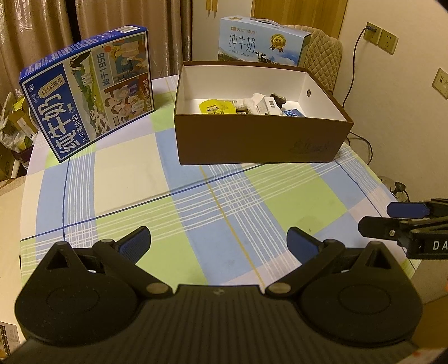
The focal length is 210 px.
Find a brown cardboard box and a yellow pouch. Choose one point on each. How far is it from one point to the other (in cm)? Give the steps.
Brown cardboard box: pixel (260, 143), depth ≈ 37.1 cm
Yellow pouch: pixel (216, 108), depth ≈ 44.3 cm
Gap across the image ≈ 12.2 cm
Depth gap = 44.3 − 37.1 = 7.2 cm
Straight-line distance = √(gap across the image² + depth gap²) = √(12.2² + 7.2²) = 14.2 cm
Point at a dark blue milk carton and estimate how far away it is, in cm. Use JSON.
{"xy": [90, 92], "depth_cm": 34.2}
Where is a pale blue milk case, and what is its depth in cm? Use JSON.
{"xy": [260, 45], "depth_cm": 53.2}
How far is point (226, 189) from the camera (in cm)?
37.5
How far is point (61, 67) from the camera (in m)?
0.26
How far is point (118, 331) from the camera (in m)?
0.04
